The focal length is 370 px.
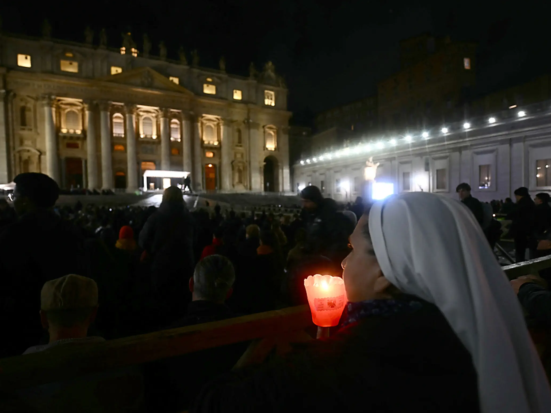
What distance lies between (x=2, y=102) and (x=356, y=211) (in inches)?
1644

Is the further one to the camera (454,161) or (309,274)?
(454,161)

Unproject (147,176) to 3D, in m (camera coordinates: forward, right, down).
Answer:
(40.36, -14.07, -3.31)

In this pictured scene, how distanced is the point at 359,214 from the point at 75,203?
26.1 m

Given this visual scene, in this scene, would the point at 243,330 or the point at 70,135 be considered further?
the point at 70,135

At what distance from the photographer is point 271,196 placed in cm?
4116

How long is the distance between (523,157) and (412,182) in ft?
29.7

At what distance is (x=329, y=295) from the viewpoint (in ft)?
6.06

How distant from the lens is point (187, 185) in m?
37.5

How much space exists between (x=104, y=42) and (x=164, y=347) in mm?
52348

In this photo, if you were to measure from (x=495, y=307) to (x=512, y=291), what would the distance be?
11cm

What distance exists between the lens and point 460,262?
1.02 m

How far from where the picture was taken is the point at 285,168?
5781 centimetres

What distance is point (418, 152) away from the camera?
1249 inches

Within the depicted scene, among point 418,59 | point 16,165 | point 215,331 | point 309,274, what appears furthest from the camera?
point 418,59

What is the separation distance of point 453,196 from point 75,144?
40409 millimetres

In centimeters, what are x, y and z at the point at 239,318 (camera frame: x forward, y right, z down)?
(171, -17, 52)

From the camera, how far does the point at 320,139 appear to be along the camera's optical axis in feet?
200

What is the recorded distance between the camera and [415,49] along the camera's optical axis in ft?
153

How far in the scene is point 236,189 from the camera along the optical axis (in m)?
53.8

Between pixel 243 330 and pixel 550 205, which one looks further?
pixel 550 205

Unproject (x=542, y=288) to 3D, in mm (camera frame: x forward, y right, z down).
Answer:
(2009, 1422, 441)

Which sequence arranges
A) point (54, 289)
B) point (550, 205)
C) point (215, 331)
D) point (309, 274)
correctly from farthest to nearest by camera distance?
point (550, 205), point (309, 274), point (54, 289), point (215, 331)
